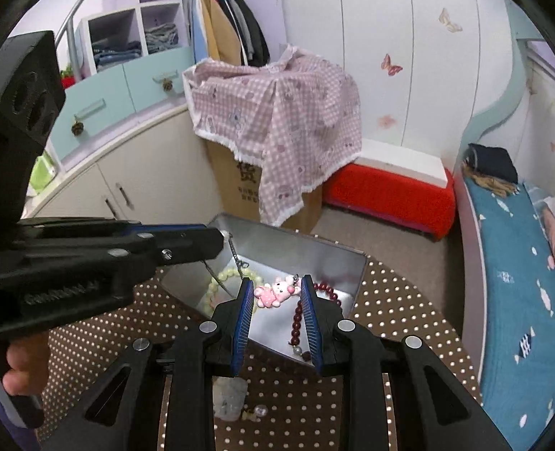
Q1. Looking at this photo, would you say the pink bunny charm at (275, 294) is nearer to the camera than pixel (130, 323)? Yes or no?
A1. yes

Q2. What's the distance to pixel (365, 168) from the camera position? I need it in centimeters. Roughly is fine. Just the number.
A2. 107

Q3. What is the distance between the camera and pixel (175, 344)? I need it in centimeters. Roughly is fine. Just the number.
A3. 6

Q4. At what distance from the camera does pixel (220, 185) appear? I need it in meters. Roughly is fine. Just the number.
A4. 1.12

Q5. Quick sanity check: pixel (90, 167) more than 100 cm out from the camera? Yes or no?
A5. no

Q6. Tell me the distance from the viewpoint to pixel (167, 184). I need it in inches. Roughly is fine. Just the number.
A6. 34

